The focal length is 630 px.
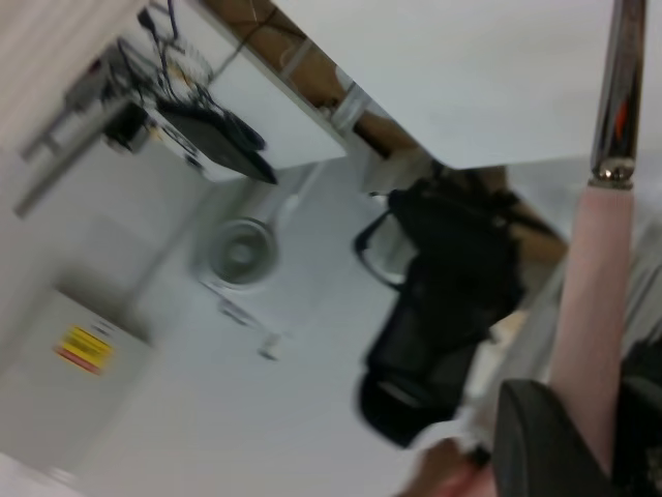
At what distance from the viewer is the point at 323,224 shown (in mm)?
3088

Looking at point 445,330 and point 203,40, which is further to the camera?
point 445,330

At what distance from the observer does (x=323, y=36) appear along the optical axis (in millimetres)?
713

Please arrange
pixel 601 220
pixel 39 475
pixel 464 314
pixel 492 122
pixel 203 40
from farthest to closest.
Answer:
pixel 39 475
pixel 464 314
pixel 203 40
pixel 492 122
pixel 601 220

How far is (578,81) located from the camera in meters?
0.514

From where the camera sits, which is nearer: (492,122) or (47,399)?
(492,122)

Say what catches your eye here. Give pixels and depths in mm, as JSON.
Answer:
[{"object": "pink spoon", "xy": [595, 291], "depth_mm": 124}]

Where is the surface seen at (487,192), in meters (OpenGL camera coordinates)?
(0.626, 0.241, -2.442)

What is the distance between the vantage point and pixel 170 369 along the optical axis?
3.113 meters

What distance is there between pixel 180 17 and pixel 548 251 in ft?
6.883

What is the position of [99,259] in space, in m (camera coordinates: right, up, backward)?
(-1.057, -0.024, -2.962)

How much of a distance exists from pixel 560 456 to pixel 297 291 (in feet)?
9.859

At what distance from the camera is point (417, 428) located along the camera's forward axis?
2664mm

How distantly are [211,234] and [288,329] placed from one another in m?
0.657

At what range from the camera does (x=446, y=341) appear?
261.0 centimetres

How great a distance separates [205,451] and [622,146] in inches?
130.35

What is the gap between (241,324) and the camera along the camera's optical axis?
10.432 ft

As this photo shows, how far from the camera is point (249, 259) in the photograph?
105.34 inches
